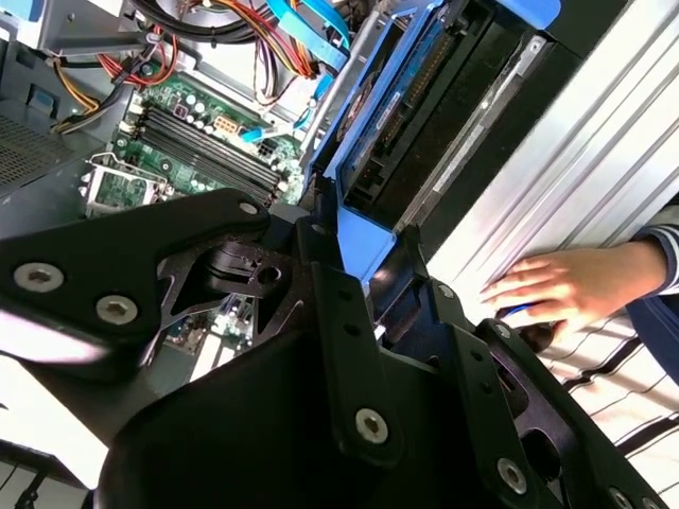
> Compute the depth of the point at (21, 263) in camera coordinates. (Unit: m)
approx. 0.064m
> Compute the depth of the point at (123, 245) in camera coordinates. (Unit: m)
approx. 0.077m
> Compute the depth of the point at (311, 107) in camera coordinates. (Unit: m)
approx. 0.311m
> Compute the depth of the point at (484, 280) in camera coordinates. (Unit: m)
approx. 0.476m
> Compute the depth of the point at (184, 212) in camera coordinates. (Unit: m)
approx. 0.094m
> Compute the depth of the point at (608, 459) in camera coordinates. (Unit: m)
approx. 0.088m
